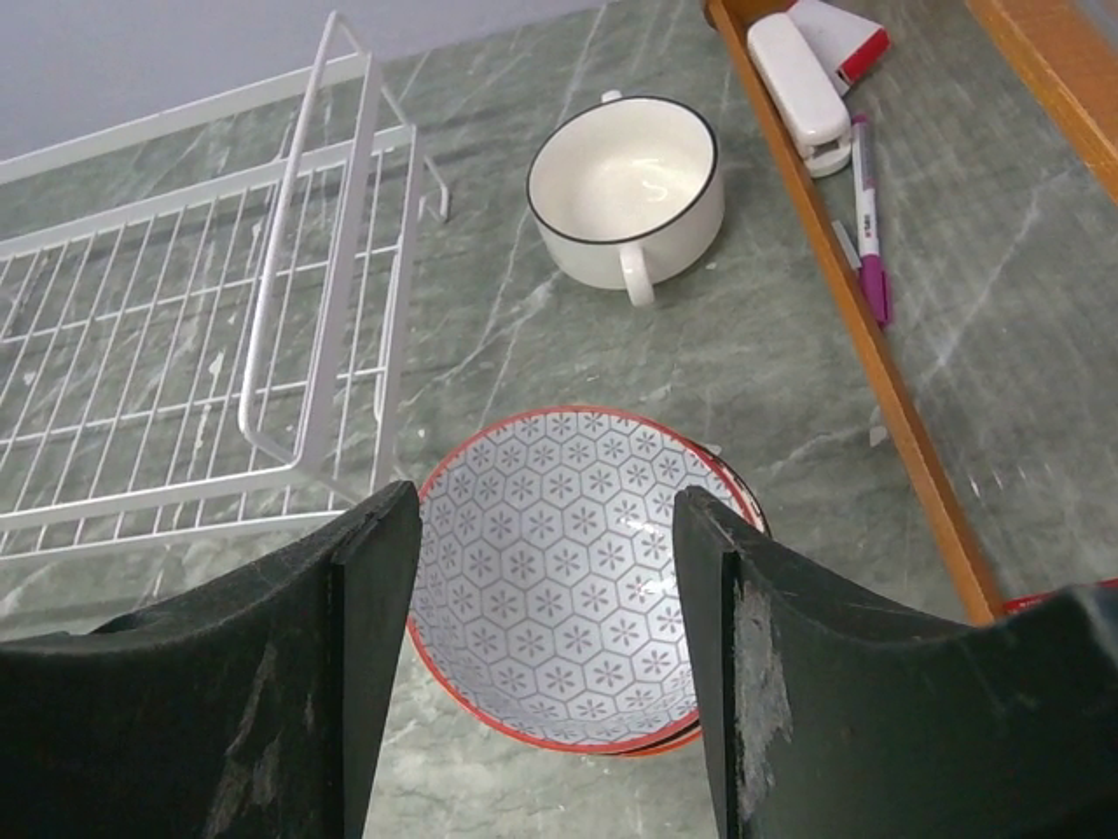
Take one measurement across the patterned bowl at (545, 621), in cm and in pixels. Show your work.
Real span ≈ 11.4 cm
Edges: (511, 734), (628, 414)
Span in the image = √((628 − 511)² + (734 − 414)²) = 341 px
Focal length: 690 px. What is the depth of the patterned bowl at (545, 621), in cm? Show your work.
Distance = focal length × real span ÷ span in the image = 690 × 11.4 ÷ 341 = 23.1 cm
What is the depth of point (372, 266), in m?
0.469
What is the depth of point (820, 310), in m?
0.361
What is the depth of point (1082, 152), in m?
0.191
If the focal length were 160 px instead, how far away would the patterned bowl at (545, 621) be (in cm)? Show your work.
Distance = focal length × real span ÷ span in the image = 160 × 11.4 ÷ 341 = 5.3 cm
